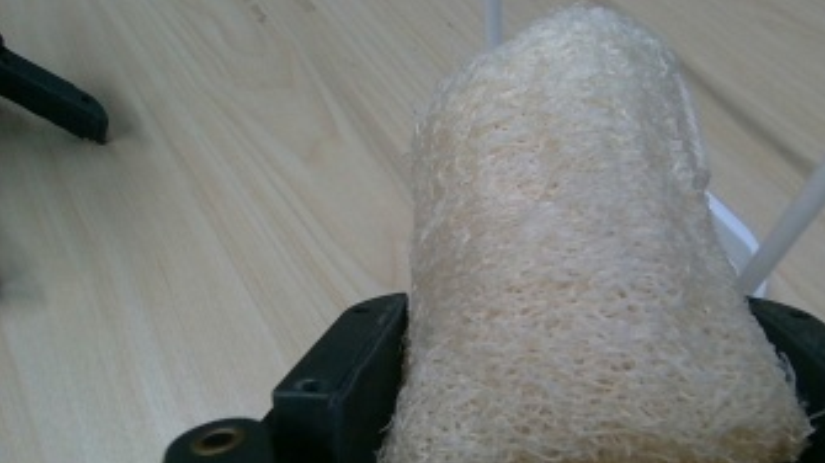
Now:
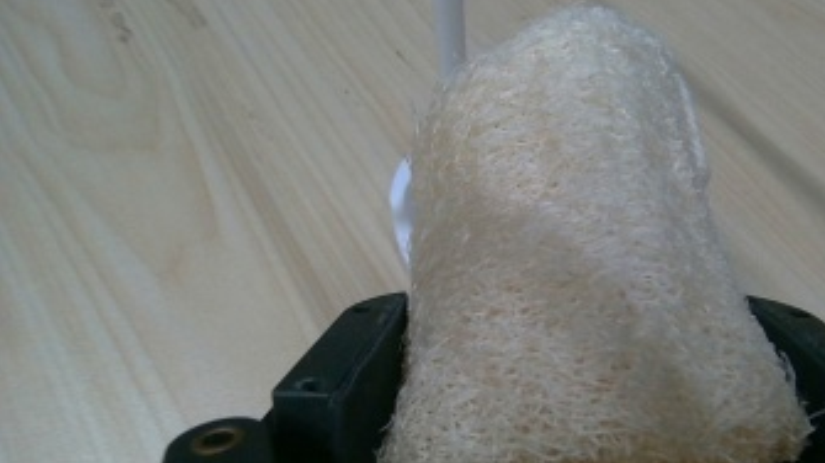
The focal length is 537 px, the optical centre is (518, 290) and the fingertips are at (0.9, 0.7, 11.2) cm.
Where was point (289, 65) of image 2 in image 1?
[374, 33]
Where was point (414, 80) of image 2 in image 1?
[461, 41]
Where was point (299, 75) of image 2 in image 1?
[382, 39]
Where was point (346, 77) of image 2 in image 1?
[413, 40]
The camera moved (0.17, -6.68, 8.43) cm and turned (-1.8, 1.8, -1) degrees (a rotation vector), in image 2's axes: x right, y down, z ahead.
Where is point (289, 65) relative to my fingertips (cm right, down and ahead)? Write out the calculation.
Same point in image 1: (374, 33)
Lens distortion: small
With the camera's turn undone = (374, 33) rotated by (1.8, -1.8, 1) degrees = (358, 7)
Disparity in x = 358 - 289 = 69 px
Pixels from centre = 358 - 518 = -160 px
Depth = (focal length × move right - pixels from centre × move ahead) / disparity = (537 × 0.17 - (-160) × 8.43) / 69 = (91.29 - (-1348.8)) / 69 = 1440.09 / 69 = 20.9 cm
Right of the camera = (x - centre x) × depth / focal length = (289 - 518) × 20.9 / 537 = -8.9 cm
Down from the camera = (y - centre y) × depth / focal length = (65 - 290) × 20.9 / 537 = -8.8 cm
From the fingertips = (right, down, depth) - fingertips = (-8.9, -8.8, 20.9) - (0.9, 0.7, 11.2) = (-9.8, -9.5, 9.7) cm
Would the fingertips close on that exact spot? no
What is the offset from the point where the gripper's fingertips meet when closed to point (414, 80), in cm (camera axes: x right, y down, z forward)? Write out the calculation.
Same point in image 1: (461, 41)
Lens distortion: small
With the camera's turn undone = (461, 41) rotated by (1.8, -1.8, 1) degrees = (447, 18)
Disparity in y = 18 - 80 = -62 px
Pixels from centre = 18 - 290 = -272 px
Depth = (focal length × move down - pixels from centre × move ahead) / disparity = (537 × (-6.68) - (-272) × 8.43) / (-62) = (-3587.16 - (-2292.96)) / (-62) = -1294.2 / (-62) = 20.9 cm
Right of the camera = (x - centre x) × depth / focal length = (414 - 518) × 20.9 / 537 = -4.0 cm
Down from the camera = (y - centre y) × depth / focal length = (80 - 290) × 20.9 / 537 = -8.2 cm
From the fingertips = (right, down, depth) - fingertips = (-4.0, -8.2, 20.9) - (0.9, 0.7, 11.2) = (-4.9, -8.9, 9.7) cm
Would the fingertips close on that exact spot? no
